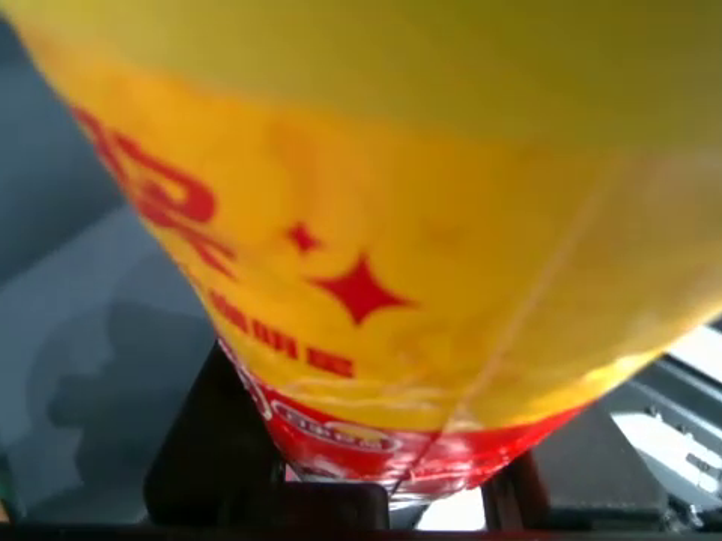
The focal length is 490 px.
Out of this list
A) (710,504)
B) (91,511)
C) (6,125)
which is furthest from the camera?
(710,504)

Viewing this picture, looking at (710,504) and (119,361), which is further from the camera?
(710,504)

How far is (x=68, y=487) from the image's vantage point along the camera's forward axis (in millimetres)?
199

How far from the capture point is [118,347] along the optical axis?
234mm

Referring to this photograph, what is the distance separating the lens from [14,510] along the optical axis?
180mm

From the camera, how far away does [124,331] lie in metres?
0.240

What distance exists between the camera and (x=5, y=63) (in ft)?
1.003

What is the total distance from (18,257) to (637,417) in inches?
18.77

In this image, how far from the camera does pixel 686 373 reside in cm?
45.7

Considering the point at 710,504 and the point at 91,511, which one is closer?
the point at 91,511

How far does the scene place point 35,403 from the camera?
0.696ft

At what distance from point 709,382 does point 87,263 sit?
1.673 feet

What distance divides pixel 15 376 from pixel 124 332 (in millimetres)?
50

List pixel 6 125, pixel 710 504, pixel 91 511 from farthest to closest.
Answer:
pixel 710 504 > pixel 6 125 > pixel 91 511

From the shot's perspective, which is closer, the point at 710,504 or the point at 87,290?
the point at 87,290

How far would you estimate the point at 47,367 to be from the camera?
0.727 ft

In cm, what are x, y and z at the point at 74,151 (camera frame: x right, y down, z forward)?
(-17.5, -7.3, 28.9)

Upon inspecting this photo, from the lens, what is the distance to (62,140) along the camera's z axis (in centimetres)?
29.1

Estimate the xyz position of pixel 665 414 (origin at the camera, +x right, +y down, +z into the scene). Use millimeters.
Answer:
(268, 127, 442)

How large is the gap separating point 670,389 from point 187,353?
1.412 feet

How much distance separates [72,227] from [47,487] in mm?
137

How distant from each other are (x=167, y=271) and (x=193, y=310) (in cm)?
2.8

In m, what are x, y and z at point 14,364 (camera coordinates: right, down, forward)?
(-0.163, 0.044, 0.219)
